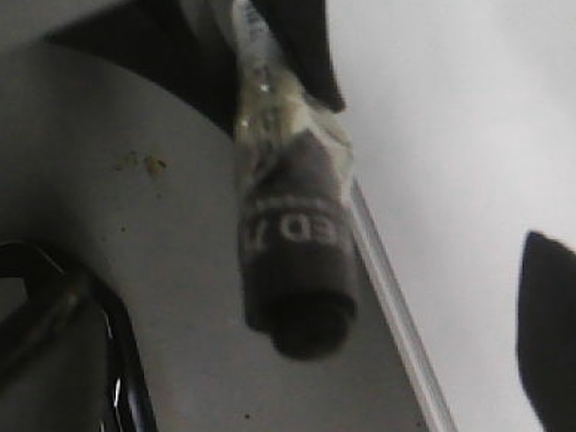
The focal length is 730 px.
Width-wise, the cap comes in at 1.3cm.
The distance from the camera to the cap comes out to 11.9cm.
